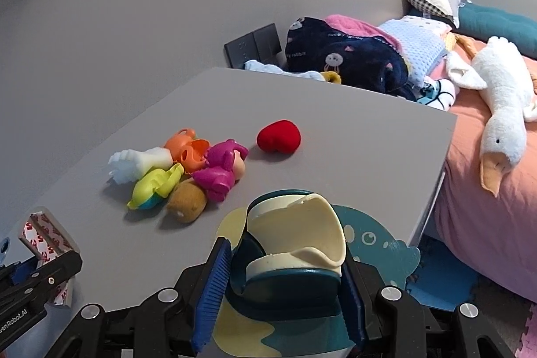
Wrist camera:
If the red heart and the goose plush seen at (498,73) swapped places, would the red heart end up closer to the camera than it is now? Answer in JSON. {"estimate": "no"}
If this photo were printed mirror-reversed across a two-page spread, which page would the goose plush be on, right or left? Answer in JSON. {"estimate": "left"}
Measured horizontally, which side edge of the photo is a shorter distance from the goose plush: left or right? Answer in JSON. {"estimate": "right"}
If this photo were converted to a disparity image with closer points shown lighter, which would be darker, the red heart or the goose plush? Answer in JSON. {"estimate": "the goose plush"}
